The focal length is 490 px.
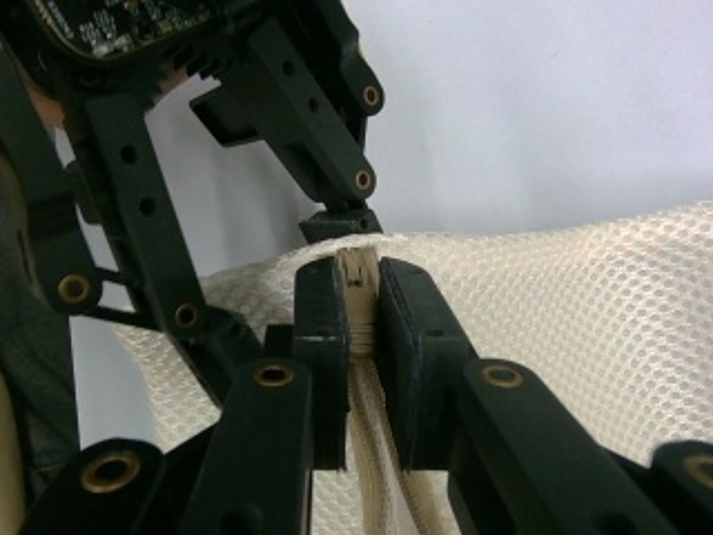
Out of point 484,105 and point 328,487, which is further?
point 484,105

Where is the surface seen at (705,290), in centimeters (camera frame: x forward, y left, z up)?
(17.9, -12.1, -0.8)

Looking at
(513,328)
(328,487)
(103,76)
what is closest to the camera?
(103,76)

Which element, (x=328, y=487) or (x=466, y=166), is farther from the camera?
(x=466, y=166)

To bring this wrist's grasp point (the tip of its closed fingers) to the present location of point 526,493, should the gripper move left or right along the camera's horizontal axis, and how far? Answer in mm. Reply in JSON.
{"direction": "right", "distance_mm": 19}

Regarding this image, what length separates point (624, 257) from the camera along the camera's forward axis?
7.13 inches

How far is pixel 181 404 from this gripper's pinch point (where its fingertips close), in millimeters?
84

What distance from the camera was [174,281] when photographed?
107mm

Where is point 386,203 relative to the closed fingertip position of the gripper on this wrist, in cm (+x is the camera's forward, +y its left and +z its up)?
(7.8, -1.2, 3.1)

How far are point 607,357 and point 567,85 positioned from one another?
11.3 centimetres

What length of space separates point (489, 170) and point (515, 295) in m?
0.05

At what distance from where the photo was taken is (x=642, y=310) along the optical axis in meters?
0.18

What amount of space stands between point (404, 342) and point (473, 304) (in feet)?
0.33

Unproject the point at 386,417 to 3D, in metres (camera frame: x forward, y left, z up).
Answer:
(0.099, -0.006, -0.030)

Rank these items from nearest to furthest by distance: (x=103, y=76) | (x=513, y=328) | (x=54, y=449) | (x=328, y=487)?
(x=103, y=76), (x=328, y=487), (x=513, y=328), (x=54, y=449)

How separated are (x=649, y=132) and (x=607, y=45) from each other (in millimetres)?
43

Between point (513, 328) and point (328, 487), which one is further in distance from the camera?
point (513, 328)

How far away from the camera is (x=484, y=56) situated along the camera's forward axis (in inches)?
8.32

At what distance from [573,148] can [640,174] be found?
1.13 inches

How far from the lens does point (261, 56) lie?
0.12 m

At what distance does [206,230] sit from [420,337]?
12.7cm

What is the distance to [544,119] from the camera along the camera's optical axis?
20.7 cm

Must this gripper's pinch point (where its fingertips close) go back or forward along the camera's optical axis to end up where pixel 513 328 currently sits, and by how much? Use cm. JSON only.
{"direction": "forward", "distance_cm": 6.6}

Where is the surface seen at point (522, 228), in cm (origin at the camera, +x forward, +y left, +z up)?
(19.5, -6.4, 1.5)

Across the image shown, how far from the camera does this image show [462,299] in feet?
0.57

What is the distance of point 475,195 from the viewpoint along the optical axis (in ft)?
0.64

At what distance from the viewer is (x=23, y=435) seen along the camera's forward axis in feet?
0.77
